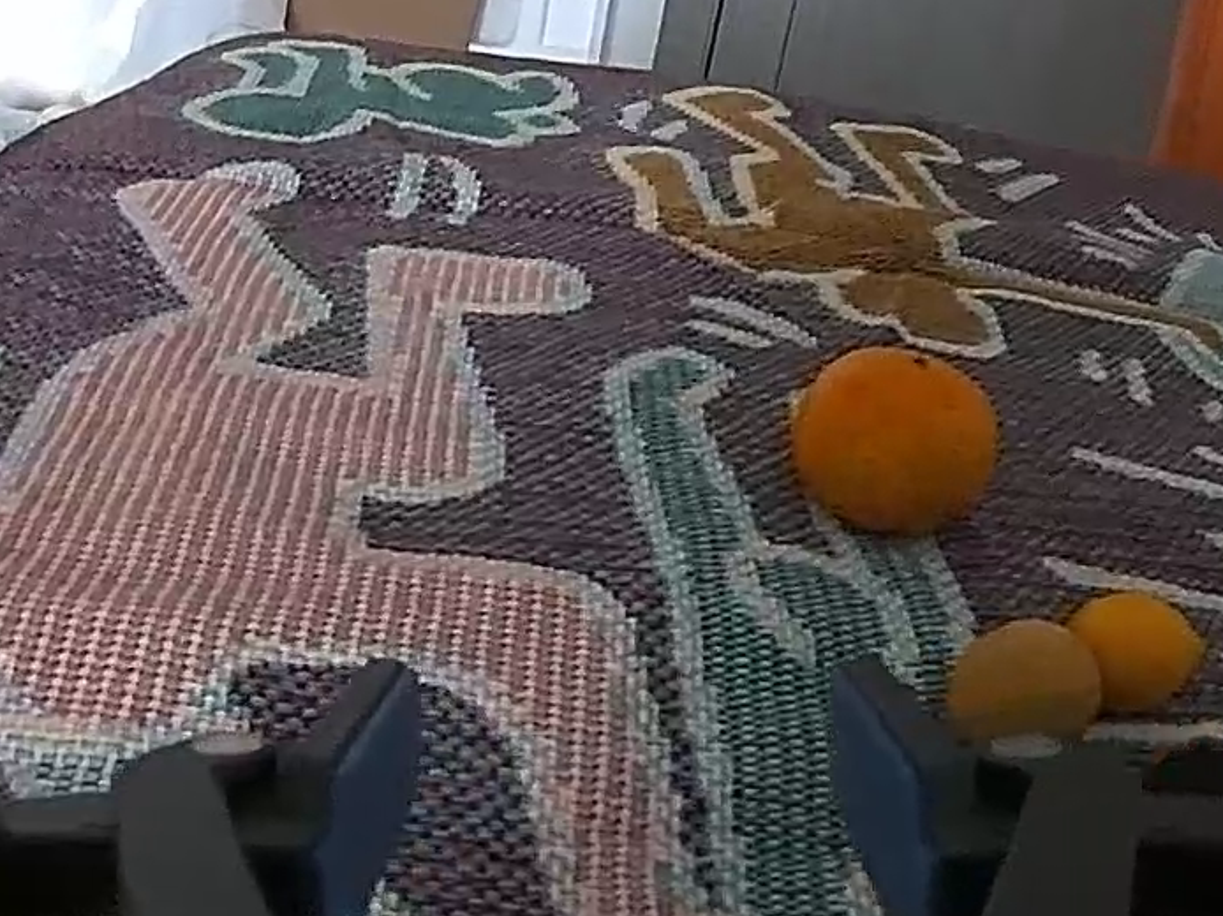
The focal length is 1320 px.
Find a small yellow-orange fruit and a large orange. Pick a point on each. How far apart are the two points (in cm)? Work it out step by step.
Small yellow-orange fruit: at (1022, 675), depth ≈ 21.4 cm
Large orange: at (896, 435), depth ≈ 26.2 cm
Difference in the image plane ≈ 4.2 cm
Depth difference = 26.2 - 21.4 = 4.8 cm
Distance = √(difference in the image plane² + depth difference²) = √(4.2² + 4.8²) = 6.4 cm
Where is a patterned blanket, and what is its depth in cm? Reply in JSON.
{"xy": [289, 365], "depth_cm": 28.7}
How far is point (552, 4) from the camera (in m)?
1.636
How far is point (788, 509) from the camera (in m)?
0.272
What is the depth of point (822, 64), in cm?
171.0
